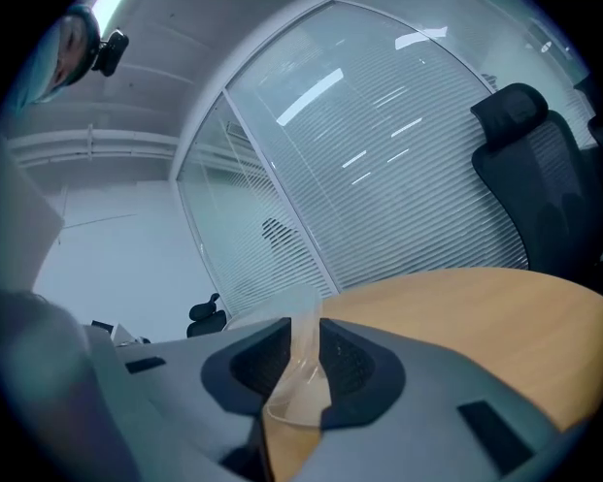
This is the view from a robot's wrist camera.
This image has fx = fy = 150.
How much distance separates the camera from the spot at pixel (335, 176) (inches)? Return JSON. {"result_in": 23.6}
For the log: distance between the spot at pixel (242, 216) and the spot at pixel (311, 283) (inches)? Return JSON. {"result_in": 23.7}
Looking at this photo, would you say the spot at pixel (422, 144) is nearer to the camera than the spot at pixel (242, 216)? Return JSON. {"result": true}
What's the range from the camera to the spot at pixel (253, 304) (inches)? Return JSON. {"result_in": 40.3}
